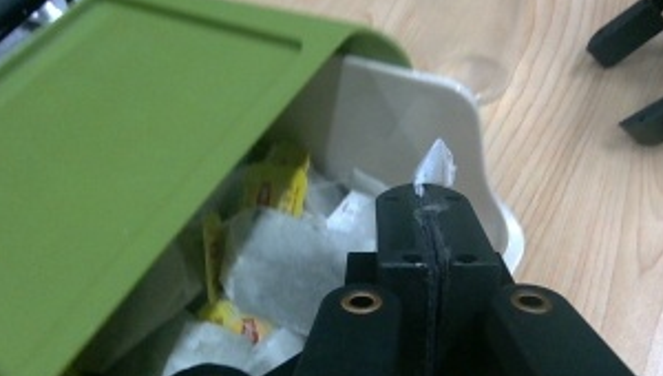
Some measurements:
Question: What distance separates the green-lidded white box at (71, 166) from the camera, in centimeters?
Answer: 14.8 centimeters

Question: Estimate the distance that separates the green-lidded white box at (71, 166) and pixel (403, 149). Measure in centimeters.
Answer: 10.6 centimeters

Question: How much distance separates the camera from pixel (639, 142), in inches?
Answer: 9.6 inches

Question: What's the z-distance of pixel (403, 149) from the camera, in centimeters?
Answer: 17.4 centimeters

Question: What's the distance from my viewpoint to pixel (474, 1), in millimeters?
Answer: 231 millimeters

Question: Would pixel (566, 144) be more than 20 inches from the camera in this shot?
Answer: no

